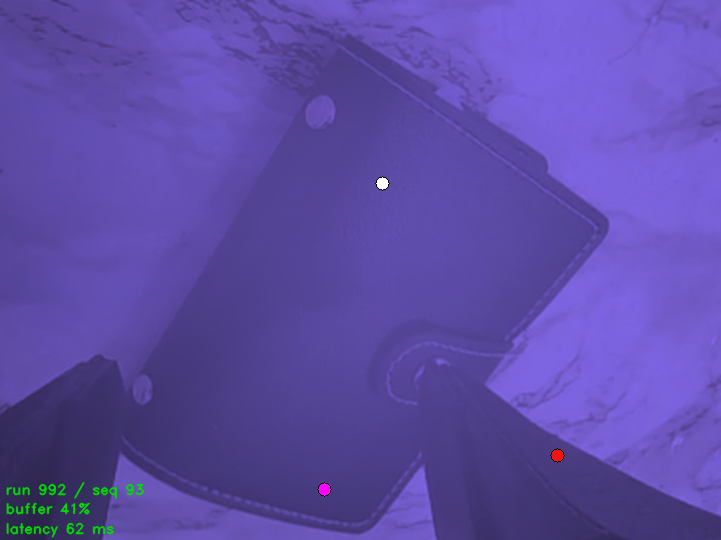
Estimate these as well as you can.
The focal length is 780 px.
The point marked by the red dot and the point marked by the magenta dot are 106 mm apart.
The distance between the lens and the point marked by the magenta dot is 193 mm.
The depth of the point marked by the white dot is 158 mm.
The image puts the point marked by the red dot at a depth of 98 mm.
